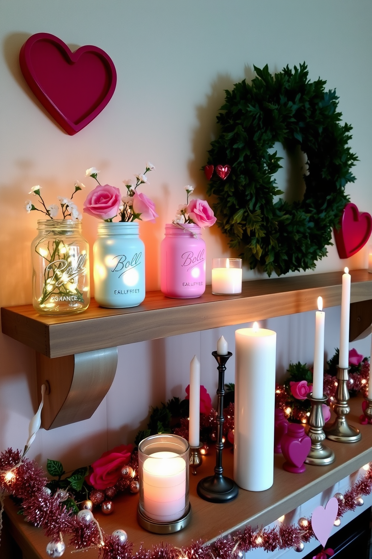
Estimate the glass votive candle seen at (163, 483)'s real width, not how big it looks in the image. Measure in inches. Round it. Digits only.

3

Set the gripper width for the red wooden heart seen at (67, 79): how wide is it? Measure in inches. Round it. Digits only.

6

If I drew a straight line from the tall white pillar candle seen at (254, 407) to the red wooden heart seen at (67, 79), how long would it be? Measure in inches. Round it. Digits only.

23

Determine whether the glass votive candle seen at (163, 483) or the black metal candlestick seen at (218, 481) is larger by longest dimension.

black metal candlestick

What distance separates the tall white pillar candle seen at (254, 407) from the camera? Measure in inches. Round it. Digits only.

39

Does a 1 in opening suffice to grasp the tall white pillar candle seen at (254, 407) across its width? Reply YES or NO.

NO

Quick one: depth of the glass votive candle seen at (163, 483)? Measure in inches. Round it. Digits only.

35

